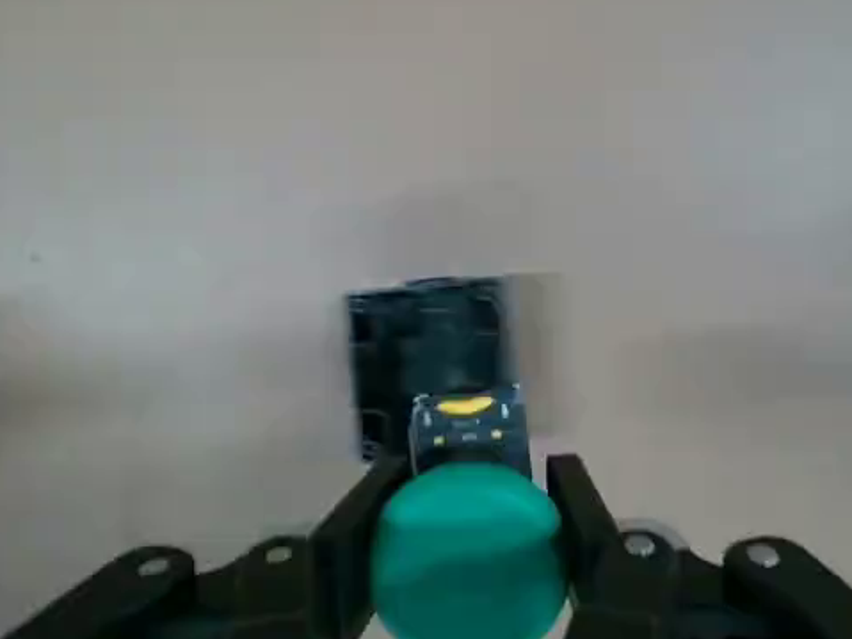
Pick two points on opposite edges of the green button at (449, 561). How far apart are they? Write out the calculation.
True span ≈ 3.5 cm
Endpoints: (372, 561), (557, 561)
Span in the image = 557 − 372 = 185 px
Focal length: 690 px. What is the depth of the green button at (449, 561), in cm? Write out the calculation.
Distance = focal length × true span / span in the image = 690 × 3.5 / 185 = 13.1 cm
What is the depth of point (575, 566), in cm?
12.6
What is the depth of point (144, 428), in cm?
34.4
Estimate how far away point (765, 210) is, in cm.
31.9
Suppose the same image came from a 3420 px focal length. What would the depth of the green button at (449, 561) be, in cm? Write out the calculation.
Distance = focal length × true span / span in the image = 3420 × 3.5 / 185 = 64.7 cm
